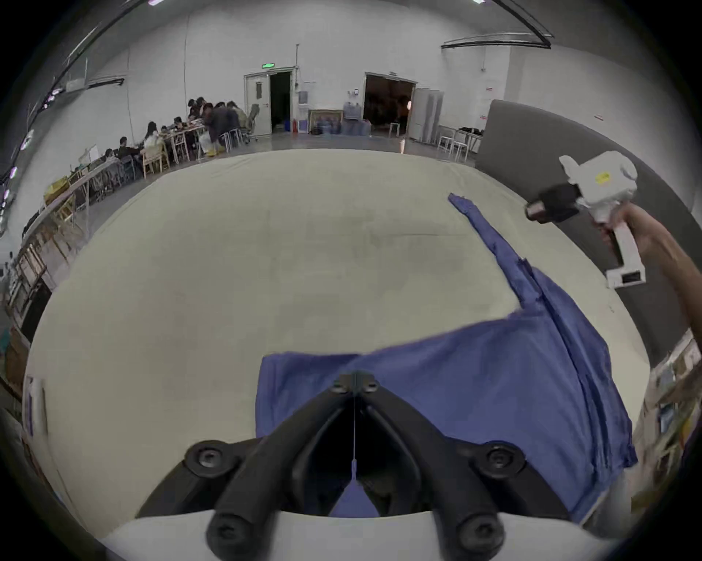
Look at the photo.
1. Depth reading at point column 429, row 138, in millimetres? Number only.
5068
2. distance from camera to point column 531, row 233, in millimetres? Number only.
495
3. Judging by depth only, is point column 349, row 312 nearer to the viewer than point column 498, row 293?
yes
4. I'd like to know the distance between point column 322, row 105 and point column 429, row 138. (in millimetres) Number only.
3349
